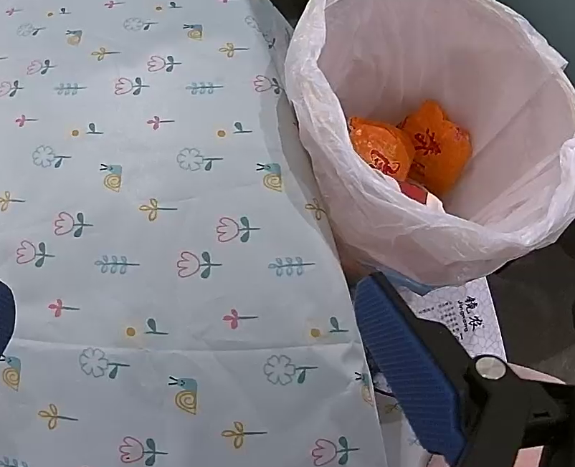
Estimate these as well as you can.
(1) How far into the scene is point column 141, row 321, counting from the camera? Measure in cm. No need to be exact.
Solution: 23 cm
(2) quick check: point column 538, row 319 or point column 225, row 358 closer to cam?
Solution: point column 225, row 358
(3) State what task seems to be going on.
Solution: The gripper seems to be clearing trash off a table into a bin.
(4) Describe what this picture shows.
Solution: A gripper with blue pads is beside a pale patterned cloth, near a bin with a whitish plastic liner holding crumpled orange items.
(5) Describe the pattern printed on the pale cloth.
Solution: small flowers, leafy sprigs and snails
